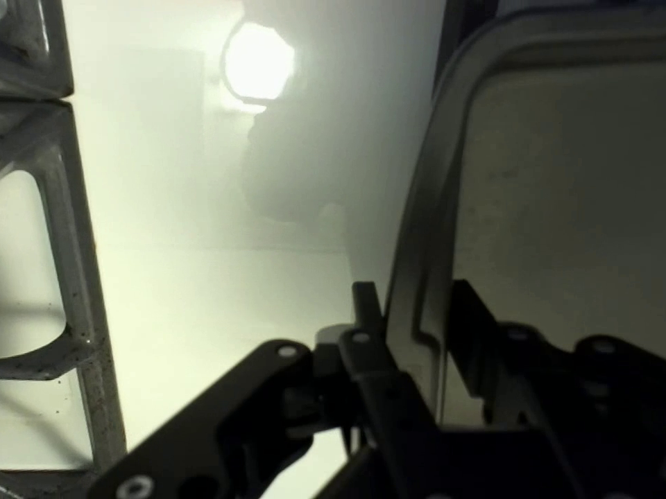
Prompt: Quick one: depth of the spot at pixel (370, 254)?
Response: Approx. 23.7 cm.

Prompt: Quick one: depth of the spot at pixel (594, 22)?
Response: Approx. 14.5 cm.

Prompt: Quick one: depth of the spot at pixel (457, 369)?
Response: Approx. 16.6 cm.

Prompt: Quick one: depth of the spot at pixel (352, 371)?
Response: Approx. 10.8 cm.

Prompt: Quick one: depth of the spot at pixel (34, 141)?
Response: Approx. 19.0 cm.

